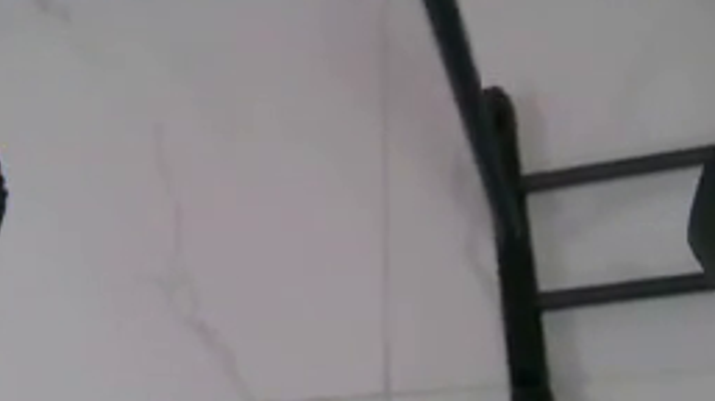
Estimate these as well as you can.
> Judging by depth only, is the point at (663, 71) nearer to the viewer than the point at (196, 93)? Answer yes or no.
yes
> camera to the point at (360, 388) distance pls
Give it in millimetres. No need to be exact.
935 mm
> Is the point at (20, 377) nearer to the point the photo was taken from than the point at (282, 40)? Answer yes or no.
yes
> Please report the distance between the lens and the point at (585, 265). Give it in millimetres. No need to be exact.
945 mm
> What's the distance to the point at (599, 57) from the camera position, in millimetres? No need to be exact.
1081 mm
